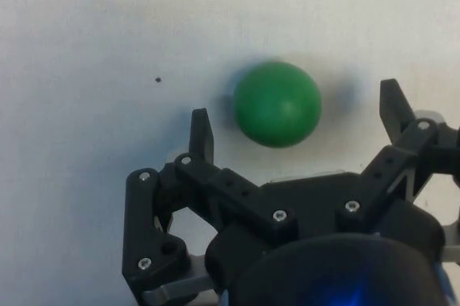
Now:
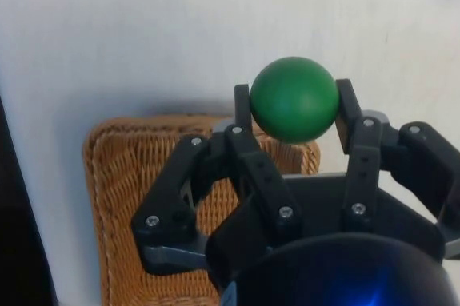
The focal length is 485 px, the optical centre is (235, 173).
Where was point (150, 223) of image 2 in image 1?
moved
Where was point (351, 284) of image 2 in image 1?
on the gripper
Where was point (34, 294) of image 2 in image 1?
out of view
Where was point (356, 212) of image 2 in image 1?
moved
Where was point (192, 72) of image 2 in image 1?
hidden
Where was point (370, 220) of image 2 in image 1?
on the gripper
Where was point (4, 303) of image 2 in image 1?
out of view
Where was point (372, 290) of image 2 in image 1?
on the gripper
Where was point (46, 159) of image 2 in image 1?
out of view
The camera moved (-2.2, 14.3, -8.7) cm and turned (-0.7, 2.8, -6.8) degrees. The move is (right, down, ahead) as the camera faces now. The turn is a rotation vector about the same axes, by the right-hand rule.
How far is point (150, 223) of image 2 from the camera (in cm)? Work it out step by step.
Same point in image 1: it moved, so can't triangulate
Depth ≈ 15.0 cm
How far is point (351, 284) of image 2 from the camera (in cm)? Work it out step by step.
Same point in image 1: it moves with the camera, so can't triangulate
Depth ≈ 10.7 cm
